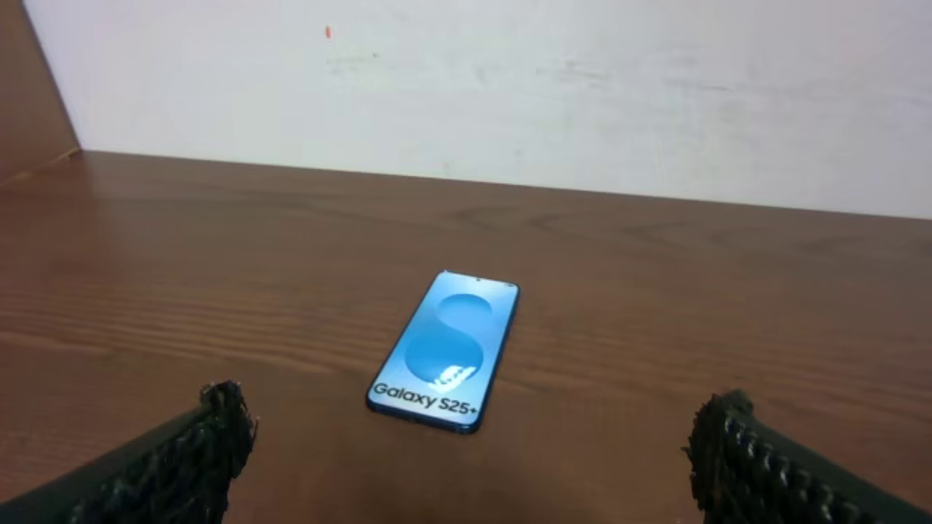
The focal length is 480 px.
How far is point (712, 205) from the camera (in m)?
0.593
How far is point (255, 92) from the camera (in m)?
0.567
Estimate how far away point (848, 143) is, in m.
0.557
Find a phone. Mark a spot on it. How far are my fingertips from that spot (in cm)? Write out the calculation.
Where the fingertips would meet: at (465, 429), depth ≈ 9.5 cm
Phone: at (431, 384), depth ≈ 30.6 cm
Ahead = object depth - fingertip depth = 30.6 - 9.5 = 21.1 cm
Right of the fingertips ≈ -2.4 cm
Down from the fingertips ≈ 4.6 cm
Total distance = sqrt(ahead^2 + right^2 + down^2) = sqrt(21.1^2 + (-2.4)^2 + 4.6^2) = 21.7 cm
